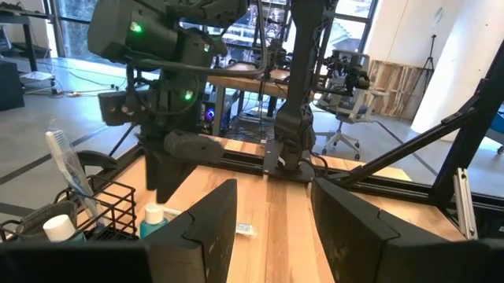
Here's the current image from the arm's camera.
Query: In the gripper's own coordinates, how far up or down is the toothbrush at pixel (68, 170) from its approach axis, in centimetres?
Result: The gripper should go 7.0 cm down.
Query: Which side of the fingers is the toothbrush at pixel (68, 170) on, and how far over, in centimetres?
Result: Around 22.0 cm left.
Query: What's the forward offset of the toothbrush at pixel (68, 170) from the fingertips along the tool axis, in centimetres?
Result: Roughly 16.1 cm ahead of the tips.
